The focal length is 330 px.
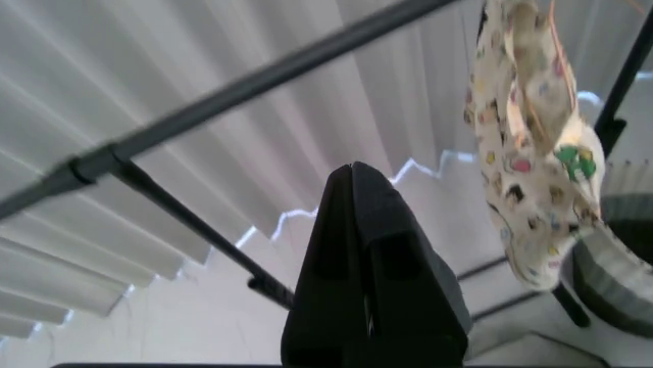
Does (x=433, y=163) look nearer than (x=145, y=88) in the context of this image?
No

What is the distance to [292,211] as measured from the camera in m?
1.57

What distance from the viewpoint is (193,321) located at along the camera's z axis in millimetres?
1468

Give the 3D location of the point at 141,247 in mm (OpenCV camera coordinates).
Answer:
(-787, 264, 1427)

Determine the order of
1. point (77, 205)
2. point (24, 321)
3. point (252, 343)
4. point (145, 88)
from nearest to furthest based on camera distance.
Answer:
point (145, 88) < point (77, 205) < point (252, 343) < point (24, 321)

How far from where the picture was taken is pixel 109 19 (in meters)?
0.78

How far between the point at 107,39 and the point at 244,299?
1082 mm

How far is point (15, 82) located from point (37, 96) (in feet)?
0.17

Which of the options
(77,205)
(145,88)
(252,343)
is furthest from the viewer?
(252,343)

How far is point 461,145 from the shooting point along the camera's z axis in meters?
1.48

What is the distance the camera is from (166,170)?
3.844ft

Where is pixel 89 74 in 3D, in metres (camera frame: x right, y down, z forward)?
(-0.601, -0.289, 0.843)

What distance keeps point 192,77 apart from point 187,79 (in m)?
0.02

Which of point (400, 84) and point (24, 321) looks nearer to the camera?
point (400, 84)

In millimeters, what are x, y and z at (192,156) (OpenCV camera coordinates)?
(-452, -103, 1142)

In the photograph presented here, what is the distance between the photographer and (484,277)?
118.8cm

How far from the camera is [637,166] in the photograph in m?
0.82

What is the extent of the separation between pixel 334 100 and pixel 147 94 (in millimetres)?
582

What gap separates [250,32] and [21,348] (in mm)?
1985

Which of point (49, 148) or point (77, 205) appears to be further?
point (77, 205)

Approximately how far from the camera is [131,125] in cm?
99.7

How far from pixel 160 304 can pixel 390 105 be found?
1.38 meters

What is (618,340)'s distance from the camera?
0.98 meters
